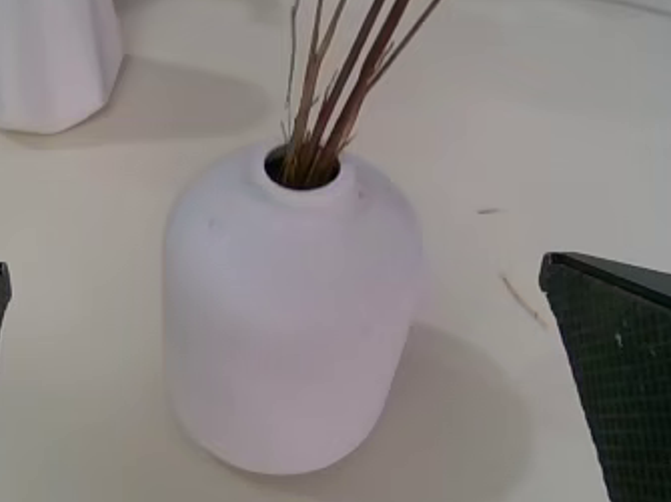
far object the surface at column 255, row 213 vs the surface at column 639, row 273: surface at column 255, row 213
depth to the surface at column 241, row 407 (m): 0.218
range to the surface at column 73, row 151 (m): 0.343
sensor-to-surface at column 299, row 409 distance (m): 0.214
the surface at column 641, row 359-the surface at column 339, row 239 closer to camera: surface at column 641, row 359
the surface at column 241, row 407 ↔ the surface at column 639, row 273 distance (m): 0.143
